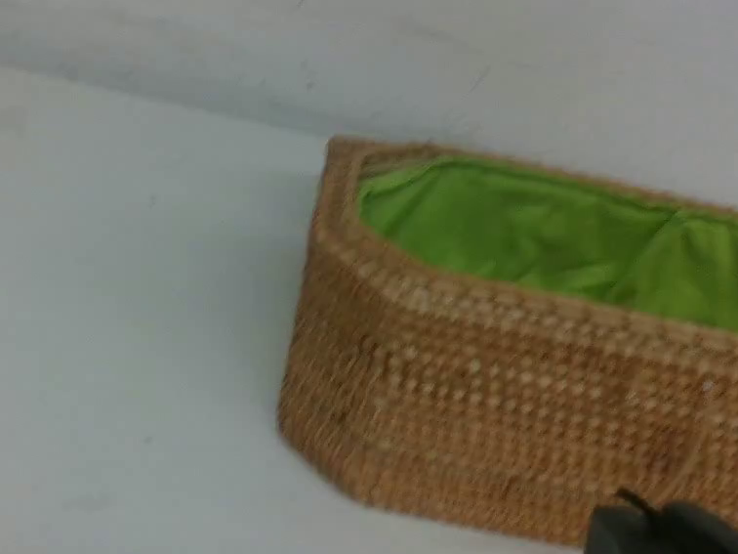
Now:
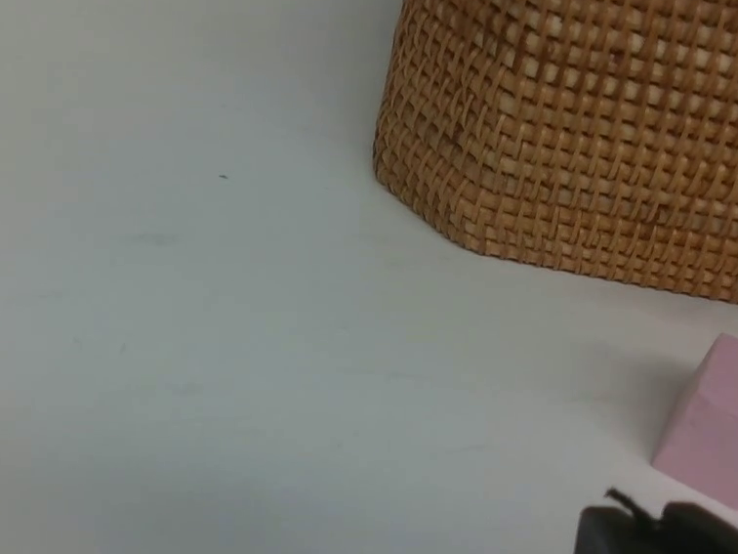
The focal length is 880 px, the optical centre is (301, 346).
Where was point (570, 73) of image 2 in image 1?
[427, 385]
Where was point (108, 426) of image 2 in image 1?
out of view
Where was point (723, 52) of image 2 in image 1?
[543, 375]
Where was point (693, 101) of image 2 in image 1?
[525, 407]
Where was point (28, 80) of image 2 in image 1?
out of view
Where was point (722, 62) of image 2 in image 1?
[543, 381]
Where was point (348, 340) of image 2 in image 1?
out of view
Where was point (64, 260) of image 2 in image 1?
[8, 538]
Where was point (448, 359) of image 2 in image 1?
out of view
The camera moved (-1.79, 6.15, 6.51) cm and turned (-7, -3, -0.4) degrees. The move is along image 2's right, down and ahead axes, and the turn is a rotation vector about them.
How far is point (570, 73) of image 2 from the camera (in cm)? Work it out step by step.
Same point in image 1: (427, 385)
Lens distortion: small
Without the rotation = (427, 385) rotated by (7, 3, 0.4) degrees = (475, 278)
Disparity in y = 278 − 73 = 205 px
Pixels from centre = 278 − 346 = -68 px
Depth = (focal length × move down − pixels from centre × move ahead) / disparity = (880 × 6.15 − (-68) × 6.51) / 205 = (5412 − (-442.68)) / 205 = 5854.68 / 205 = 28.6 cm
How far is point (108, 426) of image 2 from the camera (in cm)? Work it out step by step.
Same point in image 1: out of view, so can't triangulate
Depth by eye ≈ 25.6 cm
